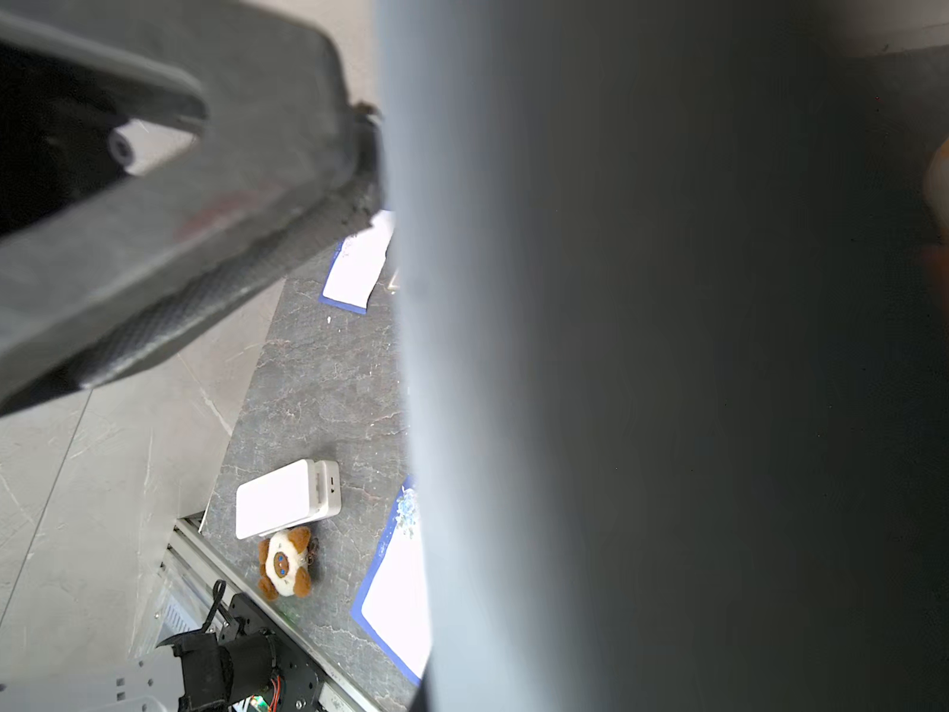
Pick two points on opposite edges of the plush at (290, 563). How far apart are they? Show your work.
Actual size ≈ 6.4 cm
Edge pixels: (260, 563), (308, 563)
Apparent size = 308 - 260 = 48 px
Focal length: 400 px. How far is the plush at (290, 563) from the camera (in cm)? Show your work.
Distance = focal length · actual size / apparent size = 400 · 6.4 / 48 = 53.3 cm
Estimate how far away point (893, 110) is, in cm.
34.2
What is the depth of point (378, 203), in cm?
8.2
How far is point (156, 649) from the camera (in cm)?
40.6
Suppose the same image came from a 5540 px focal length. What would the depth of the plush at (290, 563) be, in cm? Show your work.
Distance = focal length · actual size / apparent size = 5540 · 6.4 / 48 = 738.7 cm
